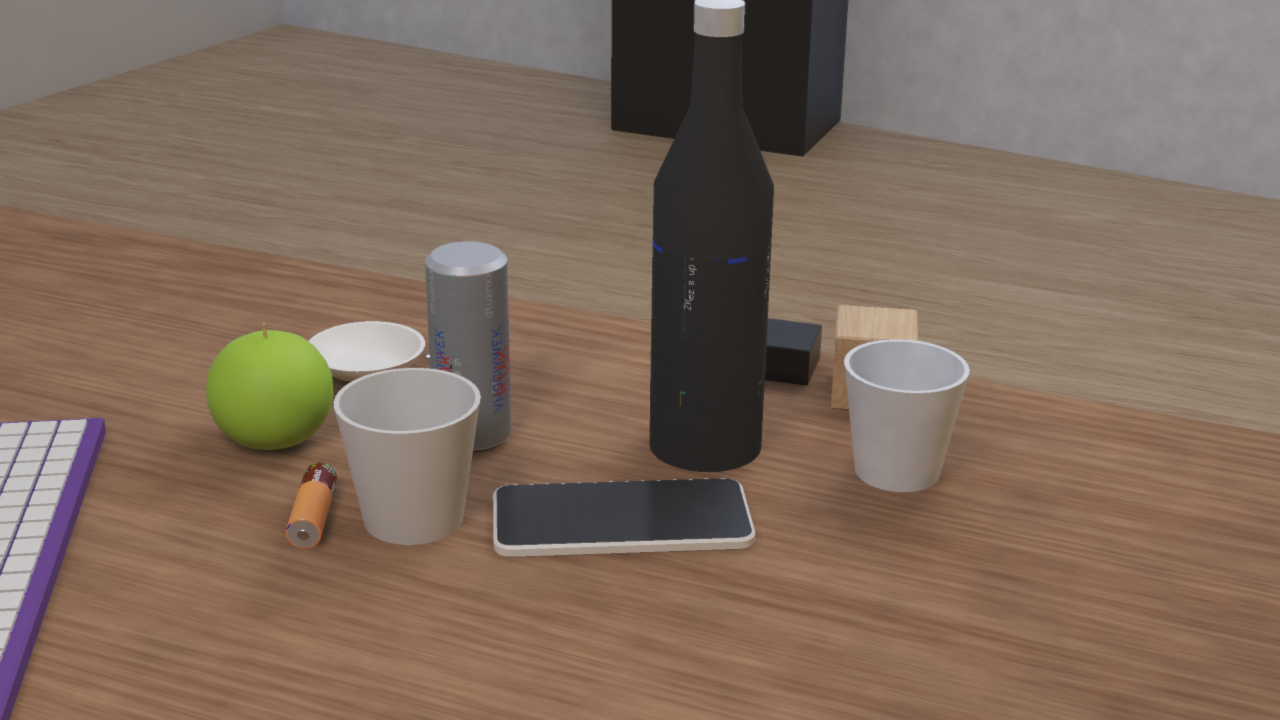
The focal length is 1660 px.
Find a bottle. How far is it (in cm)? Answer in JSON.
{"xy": [711, 265], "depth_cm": 102.8}
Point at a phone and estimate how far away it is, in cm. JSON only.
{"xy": [621, 517], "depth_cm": 102.1}
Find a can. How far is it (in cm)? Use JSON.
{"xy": [472, 329], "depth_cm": 106.8}
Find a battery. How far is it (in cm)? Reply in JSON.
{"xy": [311, 506], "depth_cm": 100.4}
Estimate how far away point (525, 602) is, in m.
0.95
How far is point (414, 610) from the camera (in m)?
0.94
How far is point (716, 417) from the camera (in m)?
1.07
